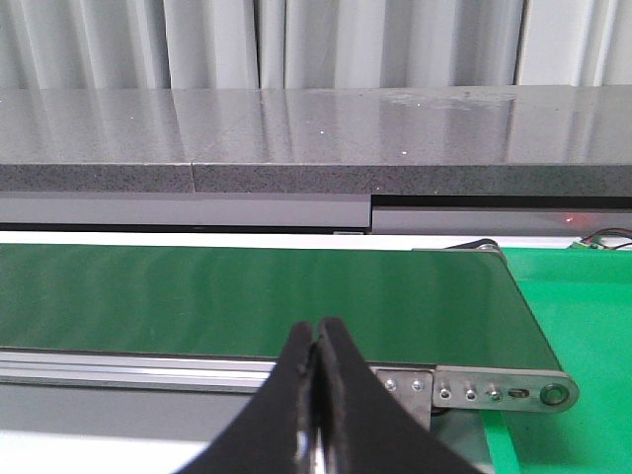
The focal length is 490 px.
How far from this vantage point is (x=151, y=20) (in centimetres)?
113.2

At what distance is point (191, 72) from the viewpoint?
46.75 inches

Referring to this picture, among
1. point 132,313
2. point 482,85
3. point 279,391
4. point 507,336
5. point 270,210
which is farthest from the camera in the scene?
point 482,85

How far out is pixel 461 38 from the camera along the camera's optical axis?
3.622 feet

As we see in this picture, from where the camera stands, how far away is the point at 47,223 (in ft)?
2.176

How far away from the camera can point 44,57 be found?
119.1 cm

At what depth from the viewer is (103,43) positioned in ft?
3.827

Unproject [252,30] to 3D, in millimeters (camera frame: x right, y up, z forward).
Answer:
(-139, 449, 1124)

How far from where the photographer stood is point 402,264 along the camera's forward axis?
40.5 cm

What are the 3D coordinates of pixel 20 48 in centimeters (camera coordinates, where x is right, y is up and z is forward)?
(-72.0, 43.5, 120.8)

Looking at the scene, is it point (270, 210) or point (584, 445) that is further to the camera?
point (270, 210)

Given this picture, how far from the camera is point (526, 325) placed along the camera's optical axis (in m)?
0.327

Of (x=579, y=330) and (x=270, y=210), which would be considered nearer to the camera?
(x=579, y=330)

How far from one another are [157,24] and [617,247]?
1047mm

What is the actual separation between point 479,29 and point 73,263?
3.334 feet

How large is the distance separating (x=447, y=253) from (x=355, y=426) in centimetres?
36.6

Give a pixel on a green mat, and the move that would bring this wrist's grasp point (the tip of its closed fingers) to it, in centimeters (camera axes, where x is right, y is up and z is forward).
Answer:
(584, 316), offset (24.4, -5.1, 33.0)

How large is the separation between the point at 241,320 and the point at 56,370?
0.122 metres
